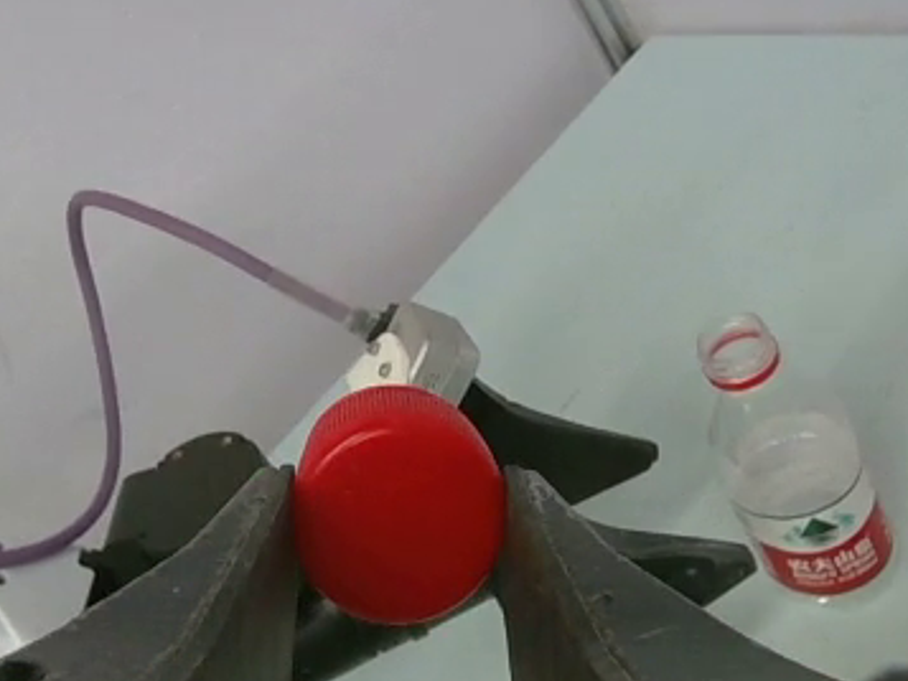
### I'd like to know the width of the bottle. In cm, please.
~5.9 centimetres.

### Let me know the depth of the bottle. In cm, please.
~43.4 centimetres.

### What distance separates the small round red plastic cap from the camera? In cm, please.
~13.2 centimetres.

